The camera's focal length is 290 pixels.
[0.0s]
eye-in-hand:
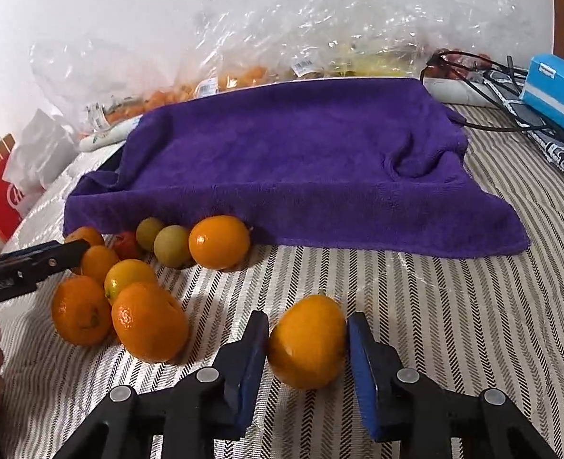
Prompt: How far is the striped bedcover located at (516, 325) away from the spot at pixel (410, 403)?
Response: 9.2 cm

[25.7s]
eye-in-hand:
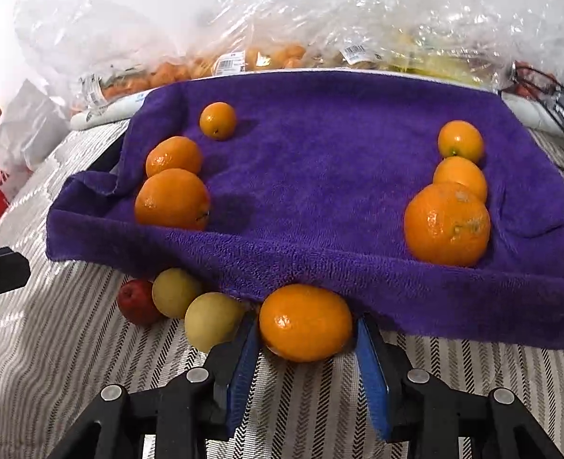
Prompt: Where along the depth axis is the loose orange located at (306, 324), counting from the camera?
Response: 10.1 cm

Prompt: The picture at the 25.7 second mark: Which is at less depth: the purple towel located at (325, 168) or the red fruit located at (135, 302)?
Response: The red fruit

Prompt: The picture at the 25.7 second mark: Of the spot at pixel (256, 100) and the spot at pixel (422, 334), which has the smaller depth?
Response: The spot at pixel (422, 334)

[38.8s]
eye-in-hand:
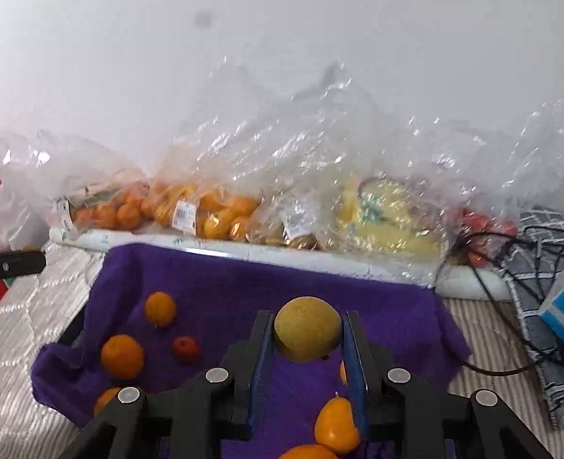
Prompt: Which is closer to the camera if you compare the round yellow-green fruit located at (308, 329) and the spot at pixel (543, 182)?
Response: The round yellow-green fruit located at (308, 329)

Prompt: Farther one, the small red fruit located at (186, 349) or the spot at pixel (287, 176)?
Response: The spot at pixel (287, 176)

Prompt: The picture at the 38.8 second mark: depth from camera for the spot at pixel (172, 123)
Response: 41.5 cm

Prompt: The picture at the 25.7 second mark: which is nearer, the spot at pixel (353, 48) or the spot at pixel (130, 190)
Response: The spot at pixel (130, 190)

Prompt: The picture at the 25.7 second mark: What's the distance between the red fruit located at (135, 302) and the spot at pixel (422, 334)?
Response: 13.6 cm

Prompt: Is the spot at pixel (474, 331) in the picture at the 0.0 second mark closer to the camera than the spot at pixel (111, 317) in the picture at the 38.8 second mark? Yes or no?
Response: Yes

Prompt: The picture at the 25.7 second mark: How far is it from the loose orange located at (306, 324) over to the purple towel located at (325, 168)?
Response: 12.0 cm

